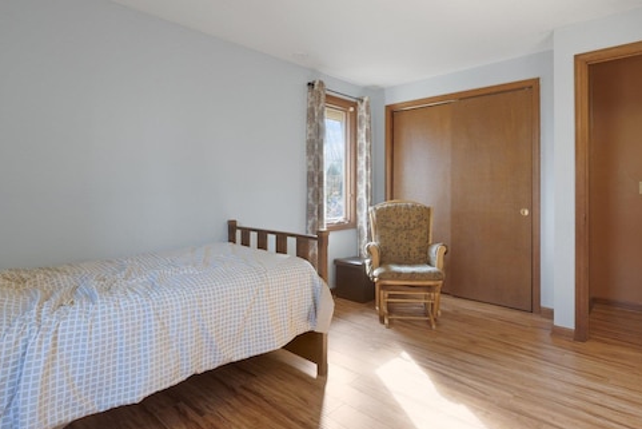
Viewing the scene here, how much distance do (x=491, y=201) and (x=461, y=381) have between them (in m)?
1.97

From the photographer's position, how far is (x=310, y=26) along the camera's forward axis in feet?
8.66

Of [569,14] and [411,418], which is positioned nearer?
[411,418]

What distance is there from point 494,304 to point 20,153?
13.0 ft

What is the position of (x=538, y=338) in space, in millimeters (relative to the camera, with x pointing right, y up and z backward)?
(1662, -937, -2773)

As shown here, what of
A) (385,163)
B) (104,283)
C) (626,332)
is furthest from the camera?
(385,163)

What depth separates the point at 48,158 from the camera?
220cm

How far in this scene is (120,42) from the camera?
7.94 feet

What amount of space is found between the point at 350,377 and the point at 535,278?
2115 mm

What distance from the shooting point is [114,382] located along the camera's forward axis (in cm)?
153

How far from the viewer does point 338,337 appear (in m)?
2.84

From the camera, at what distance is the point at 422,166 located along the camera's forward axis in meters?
4.08

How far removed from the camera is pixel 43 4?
2109mm

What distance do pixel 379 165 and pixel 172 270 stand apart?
300 cm

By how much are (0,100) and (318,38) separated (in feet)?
6.96

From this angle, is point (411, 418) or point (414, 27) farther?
point (414, 27)

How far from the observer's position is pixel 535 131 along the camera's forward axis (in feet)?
10.5

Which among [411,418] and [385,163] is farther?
[385,163]

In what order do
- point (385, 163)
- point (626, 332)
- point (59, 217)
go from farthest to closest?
point (385, 163), point (626, 332), point (59, 217)

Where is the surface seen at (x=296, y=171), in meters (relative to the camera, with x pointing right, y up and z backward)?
(-0.23, 0.43, -3.56)

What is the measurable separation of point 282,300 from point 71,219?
4.72 feet

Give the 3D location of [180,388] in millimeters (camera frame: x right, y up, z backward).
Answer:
(-795, -980, -2147)

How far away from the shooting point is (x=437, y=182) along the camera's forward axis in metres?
3.97
